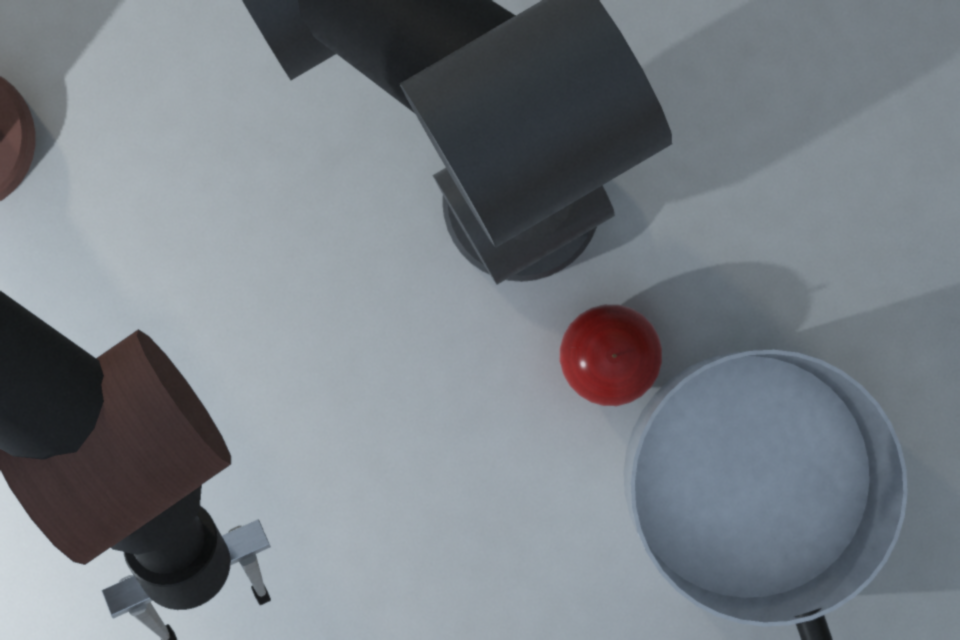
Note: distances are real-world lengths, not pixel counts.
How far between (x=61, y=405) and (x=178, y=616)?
57.7 cm

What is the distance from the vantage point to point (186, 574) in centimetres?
118.5

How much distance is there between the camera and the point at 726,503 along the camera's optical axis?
1.57 m

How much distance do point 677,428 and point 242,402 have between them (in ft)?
1.11

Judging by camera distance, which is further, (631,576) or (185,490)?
(631,576)

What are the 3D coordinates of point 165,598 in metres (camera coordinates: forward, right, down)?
(1.202, -0.187, 0.166)

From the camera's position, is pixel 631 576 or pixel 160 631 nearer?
pixel 160 631

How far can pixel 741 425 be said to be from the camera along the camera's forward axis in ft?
5.14

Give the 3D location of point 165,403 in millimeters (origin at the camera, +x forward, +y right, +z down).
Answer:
(1036, -162, 43)

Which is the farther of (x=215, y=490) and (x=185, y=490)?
(x=215, y=490)

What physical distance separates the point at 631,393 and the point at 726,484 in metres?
0.12

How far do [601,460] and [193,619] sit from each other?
13.43 inches

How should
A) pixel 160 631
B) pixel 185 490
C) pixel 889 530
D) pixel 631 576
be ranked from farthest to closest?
pixel 631 576 → pixel 889 530 → pixel 160 631 → pixel 185 490

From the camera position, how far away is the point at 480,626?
5.152ft

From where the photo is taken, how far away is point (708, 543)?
1566 millimetres

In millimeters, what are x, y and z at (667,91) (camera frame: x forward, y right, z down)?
(1572, 146, -178)

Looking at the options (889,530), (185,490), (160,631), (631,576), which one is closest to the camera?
(185,490)

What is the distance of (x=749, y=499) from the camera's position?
5.140 ft

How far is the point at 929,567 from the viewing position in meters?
1.57

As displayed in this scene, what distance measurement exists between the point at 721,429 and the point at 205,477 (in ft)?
1.96

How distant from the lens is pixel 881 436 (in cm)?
149.5

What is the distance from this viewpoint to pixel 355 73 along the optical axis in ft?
5.16

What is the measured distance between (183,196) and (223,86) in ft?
0.30
